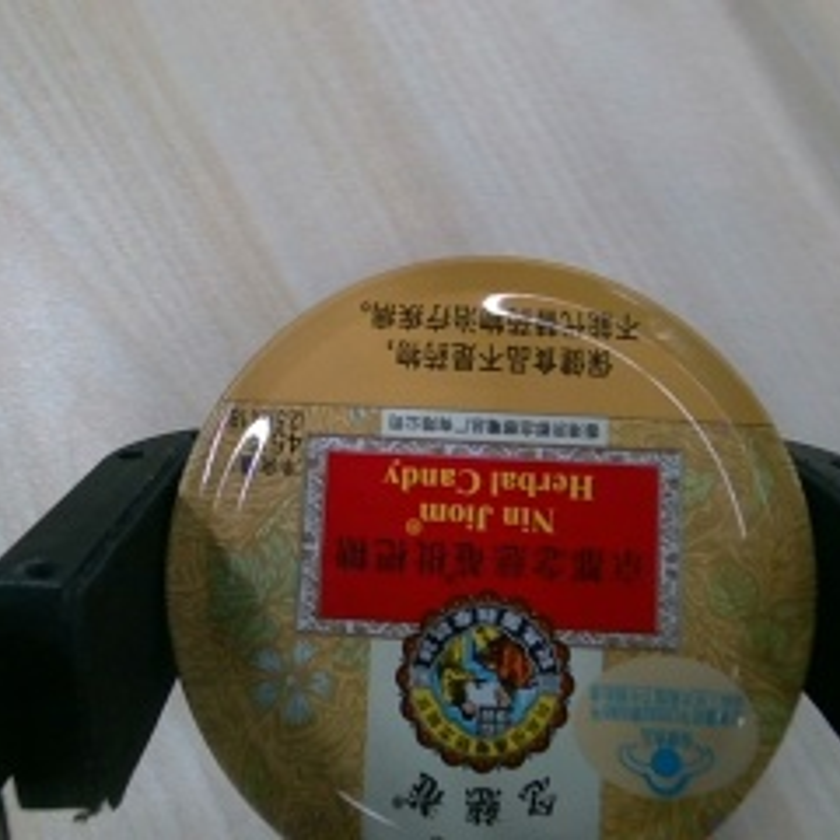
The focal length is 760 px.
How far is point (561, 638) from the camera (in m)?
0.070
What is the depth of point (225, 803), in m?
0.114
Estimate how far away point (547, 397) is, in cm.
7.2
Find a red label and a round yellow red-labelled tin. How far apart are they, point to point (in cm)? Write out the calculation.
Red label: at (446, 526), depth ≈ 7.1 cm
Round yellow red-labelled tin: at (495, 575), depth ≈ 7.0 cm
Difference across the image ≈ 0.6 cm
Depth difference = 7.1 - 7.0 = 0.1 cm
Total distance = √(difference across the image² + depth difference²) = √(0.6² + 0.1²) = 0.6 cm
